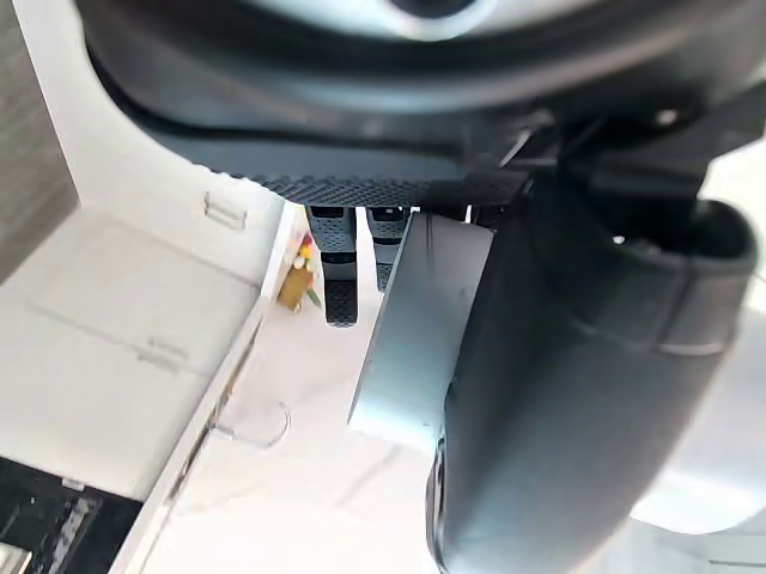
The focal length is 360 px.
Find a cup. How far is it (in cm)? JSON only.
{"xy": [419, 324], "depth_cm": 8.7}
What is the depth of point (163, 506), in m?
1.05
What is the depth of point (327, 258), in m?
0.16
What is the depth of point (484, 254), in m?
0.09
